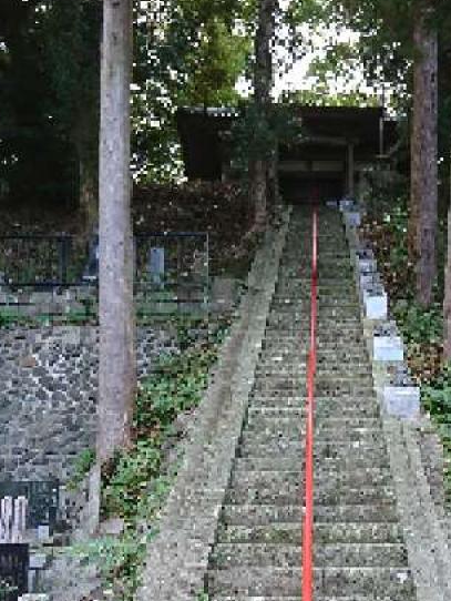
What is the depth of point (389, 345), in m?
9.508
